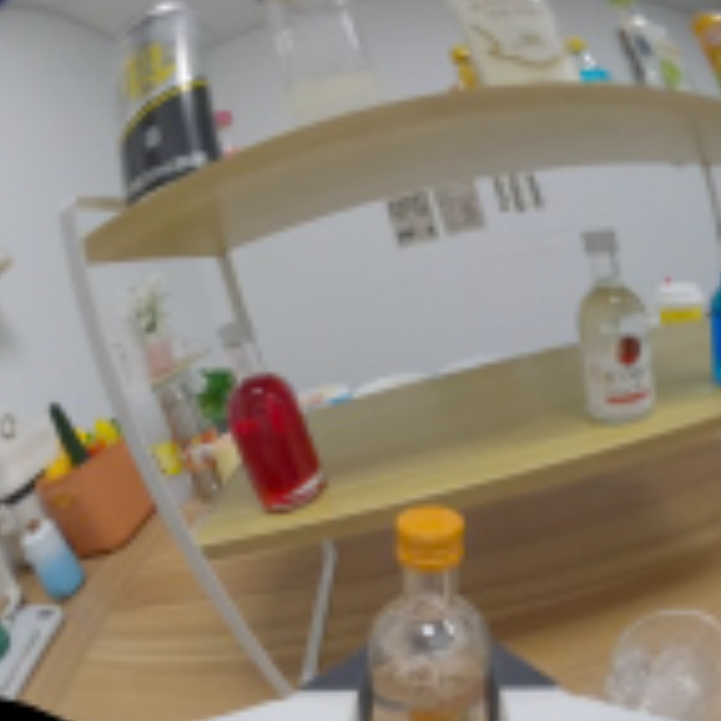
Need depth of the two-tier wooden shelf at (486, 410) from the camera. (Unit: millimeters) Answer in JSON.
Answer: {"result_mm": 267}
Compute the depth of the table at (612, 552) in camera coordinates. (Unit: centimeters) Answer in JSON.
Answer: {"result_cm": 29.9}
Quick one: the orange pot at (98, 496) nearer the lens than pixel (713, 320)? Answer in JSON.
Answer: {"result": false}
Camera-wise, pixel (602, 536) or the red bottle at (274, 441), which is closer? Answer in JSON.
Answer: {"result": "red bottle at (274, 441)"}
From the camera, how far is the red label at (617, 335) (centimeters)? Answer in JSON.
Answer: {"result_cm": 18.2}
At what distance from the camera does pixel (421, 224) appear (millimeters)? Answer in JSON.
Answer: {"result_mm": 1928}
